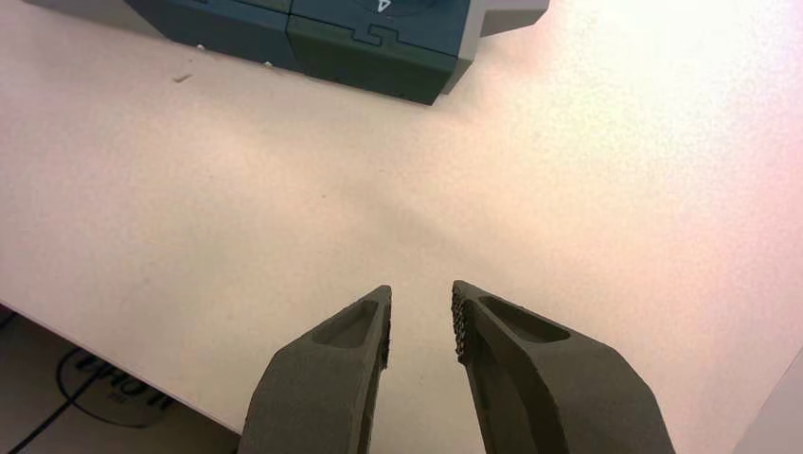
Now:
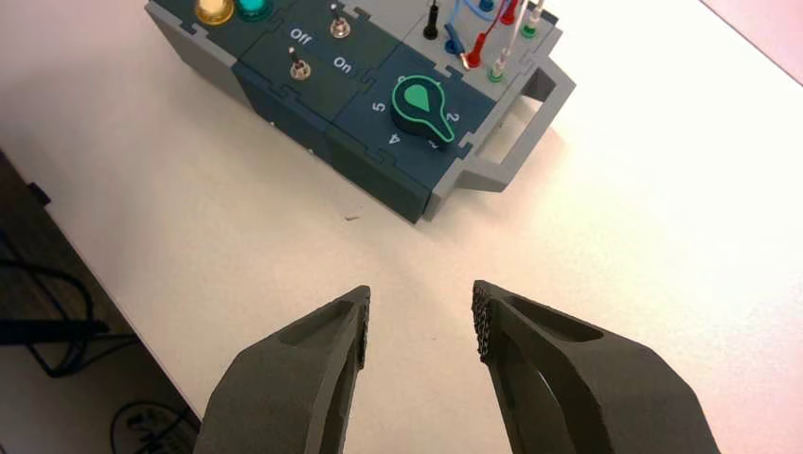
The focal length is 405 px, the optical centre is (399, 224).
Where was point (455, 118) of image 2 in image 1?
out of view
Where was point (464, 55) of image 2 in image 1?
out of view
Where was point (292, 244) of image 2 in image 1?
[116, 128]
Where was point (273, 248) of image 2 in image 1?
[94, 139]
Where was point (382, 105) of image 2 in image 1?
out of view
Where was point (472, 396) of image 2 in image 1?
[382, 241]
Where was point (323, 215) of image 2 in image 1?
[142, 80]
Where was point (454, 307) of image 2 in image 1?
[337, 150]
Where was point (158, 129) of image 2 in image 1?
out of view
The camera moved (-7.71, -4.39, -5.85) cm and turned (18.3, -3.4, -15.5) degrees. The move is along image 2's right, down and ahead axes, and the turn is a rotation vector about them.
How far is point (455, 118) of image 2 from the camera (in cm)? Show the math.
In image 1: out of view, so can't triangulate
Estimated depth ≈ 33.4 cm
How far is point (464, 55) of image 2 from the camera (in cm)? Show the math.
In image 1: out of view, so can't triangulate
Estimated depth ≈ 34.3 cm
